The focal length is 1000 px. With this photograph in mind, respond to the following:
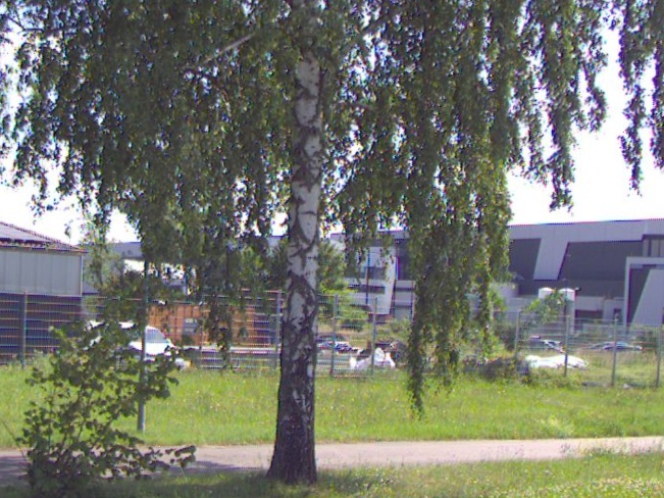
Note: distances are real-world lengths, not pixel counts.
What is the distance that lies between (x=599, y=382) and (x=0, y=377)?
67.2 ft

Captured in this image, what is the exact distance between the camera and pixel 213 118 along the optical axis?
31.6 feet

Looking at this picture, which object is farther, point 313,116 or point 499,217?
point 499,217

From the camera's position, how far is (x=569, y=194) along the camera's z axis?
1180 centimetres

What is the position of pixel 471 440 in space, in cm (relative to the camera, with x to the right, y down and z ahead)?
(239, 326, 1842)

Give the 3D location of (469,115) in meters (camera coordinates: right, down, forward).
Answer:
(1.36, -1.31, 11.20)

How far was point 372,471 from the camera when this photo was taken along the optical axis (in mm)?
10800

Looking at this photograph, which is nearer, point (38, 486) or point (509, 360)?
point (38, 486)

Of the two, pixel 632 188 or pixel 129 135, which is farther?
pixel 632 188

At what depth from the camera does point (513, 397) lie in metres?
28.1

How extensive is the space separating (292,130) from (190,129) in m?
2.32

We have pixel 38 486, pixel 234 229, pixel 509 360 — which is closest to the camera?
pixel 38 486

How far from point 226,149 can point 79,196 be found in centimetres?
222

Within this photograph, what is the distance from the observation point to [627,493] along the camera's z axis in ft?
32.4

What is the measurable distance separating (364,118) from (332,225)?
2147 millimetres

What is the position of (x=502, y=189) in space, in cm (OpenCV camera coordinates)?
(218, -73, 1433)

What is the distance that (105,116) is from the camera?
1058cm

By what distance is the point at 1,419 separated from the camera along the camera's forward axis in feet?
47.3

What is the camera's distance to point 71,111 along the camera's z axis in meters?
10.5

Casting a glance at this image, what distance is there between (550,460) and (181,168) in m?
8.32

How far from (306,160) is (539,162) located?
101 inches

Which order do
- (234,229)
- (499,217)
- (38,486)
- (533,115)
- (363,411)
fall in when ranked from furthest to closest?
(363,411)
(533,115)
(499,217)
(234,229)
(38,486)

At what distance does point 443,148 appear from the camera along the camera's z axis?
1258 centimetres
